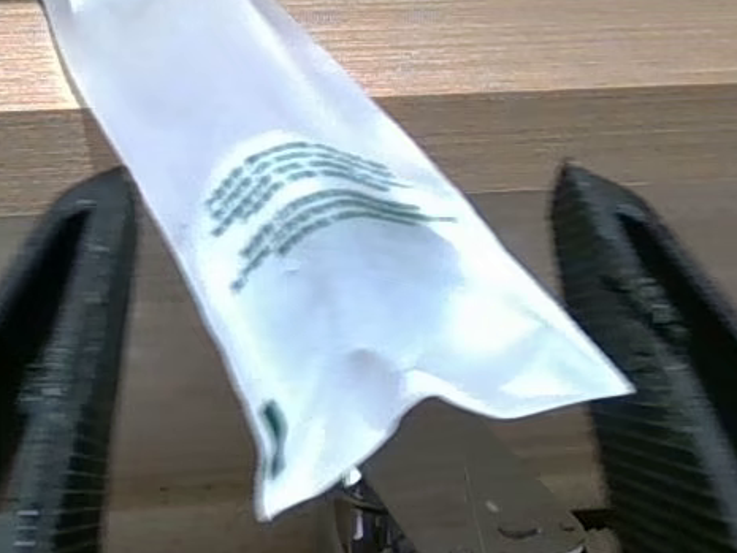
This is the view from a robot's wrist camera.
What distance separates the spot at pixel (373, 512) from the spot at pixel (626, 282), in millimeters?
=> Around 252mm.
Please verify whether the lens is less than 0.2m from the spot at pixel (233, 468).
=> No.
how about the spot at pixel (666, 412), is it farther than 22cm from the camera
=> No.
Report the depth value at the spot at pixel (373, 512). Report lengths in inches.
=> Around 13.8in.
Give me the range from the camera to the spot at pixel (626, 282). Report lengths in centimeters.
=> Around 11.2cm.
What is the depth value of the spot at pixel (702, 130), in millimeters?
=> Around 225mm.
